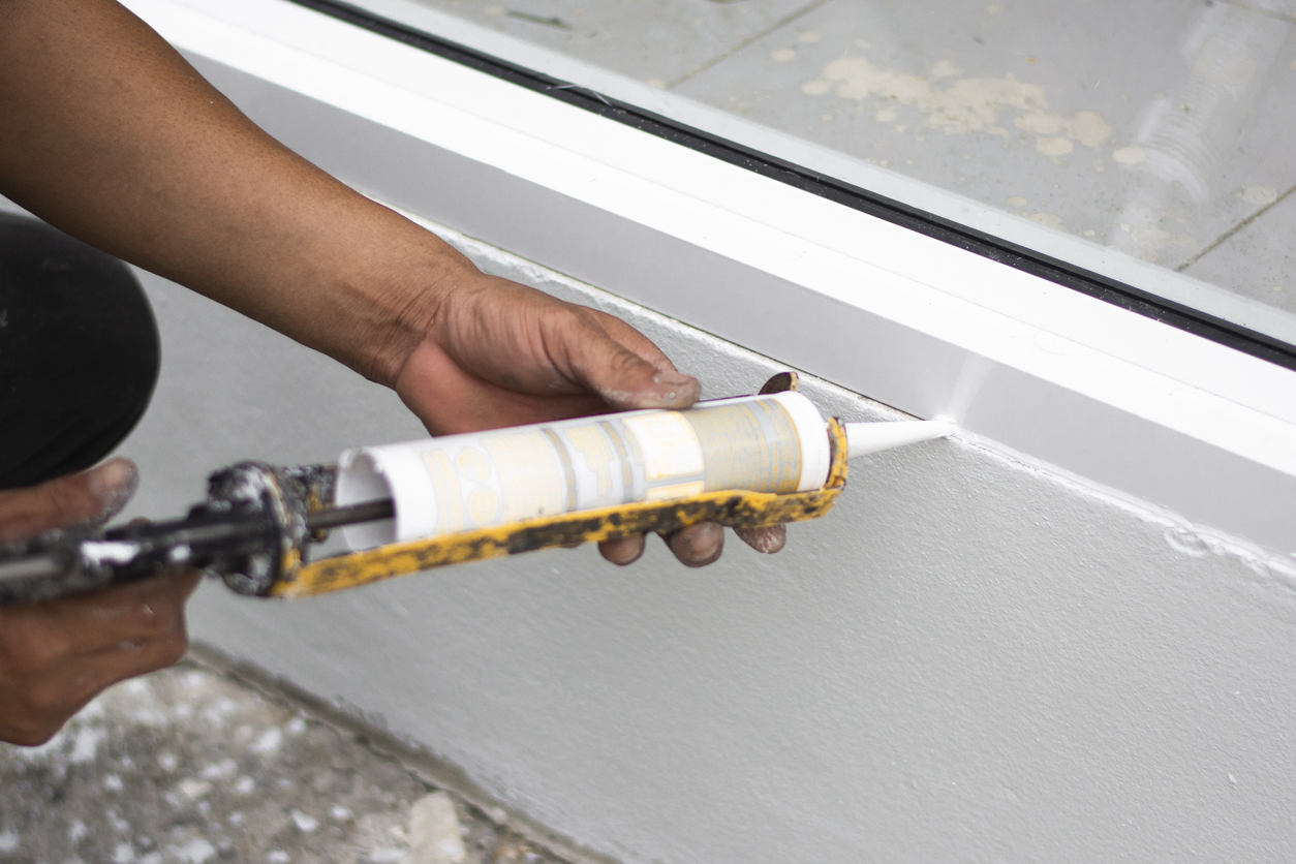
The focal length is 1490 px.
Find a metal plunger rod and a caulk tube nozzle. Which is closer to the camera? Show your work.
Metal plunger rod: at (350, 515), depth ≈ 57.9 cm
Caulk tube nozzle: at (893, 434), depth ≈ 69.6 cm
Compare the depths: 57.9 < 69.6
Answer: metal plunger rod
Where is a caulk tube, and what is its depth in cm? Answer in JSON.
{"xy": [586, 466], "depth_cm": 61.0}
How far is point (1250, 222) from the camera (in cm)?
76.9
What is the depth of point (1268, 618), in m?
0.673
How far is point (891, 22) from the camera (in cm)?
88.1
